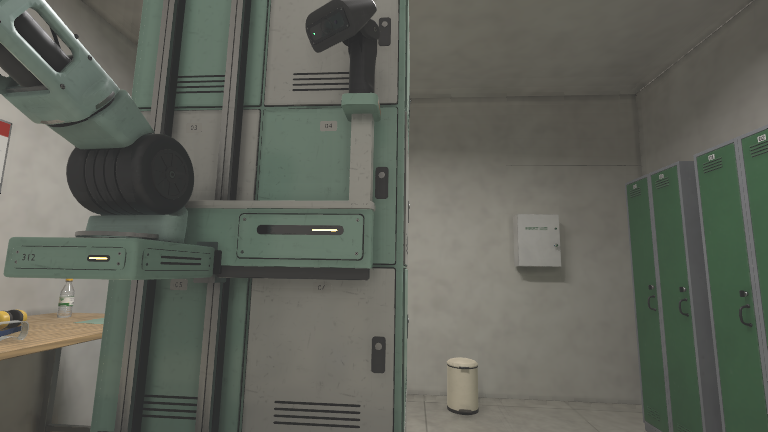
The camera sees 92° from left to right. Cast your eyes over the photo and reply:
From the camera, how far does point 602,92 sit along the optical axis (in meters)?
3.518

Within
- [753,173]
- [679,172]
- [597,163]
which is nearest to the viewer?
[753,173]

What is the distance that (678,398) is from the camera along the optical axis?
2297 millimetres

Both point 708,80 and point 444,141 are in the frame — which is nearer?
point 708,80

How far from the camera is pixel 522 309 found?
10.946 ft

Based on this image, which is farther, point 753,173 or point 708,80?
point 708,80

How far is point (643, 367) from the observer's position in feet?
8.683

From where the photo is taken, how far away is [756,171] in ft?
5.858

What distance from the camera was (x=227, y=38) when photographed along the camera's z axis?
29.30 inches

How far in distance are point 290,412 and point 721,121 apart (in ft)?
10.773

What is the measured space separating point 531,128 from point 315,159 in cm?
335.2

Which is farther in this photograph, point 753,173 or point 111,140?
point 753,173

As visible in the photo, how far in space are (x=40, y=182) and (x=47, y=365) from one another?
3.578ft

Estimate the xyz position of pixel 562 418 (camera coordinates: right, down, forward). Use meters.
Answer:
(1.359, 1.542, 2.821)

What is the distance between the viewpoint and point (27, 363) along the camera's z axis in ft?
6.889

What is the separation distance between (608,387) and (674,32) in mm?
2837

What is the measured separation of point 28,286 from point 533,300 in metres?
3.603

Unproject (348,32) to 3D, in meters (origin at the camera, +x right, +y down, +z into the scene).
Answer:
(-0.054, -0.278, 0.561)

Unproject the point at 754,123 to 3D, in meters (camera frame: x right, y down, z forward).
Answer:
(2.299, -0.574, 2.300)

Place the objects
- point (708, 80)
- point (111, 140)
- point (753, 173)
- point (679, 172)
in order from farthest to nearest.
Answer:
point (708, 80) → point (679, 172) → point (753, 173) → point (111, 140)

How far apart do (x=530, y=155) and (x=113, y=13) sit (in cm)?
349.7

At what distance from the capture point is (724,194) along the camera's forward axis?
1.968 m

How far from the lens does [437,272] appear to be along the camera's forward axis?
344.2 centimetres
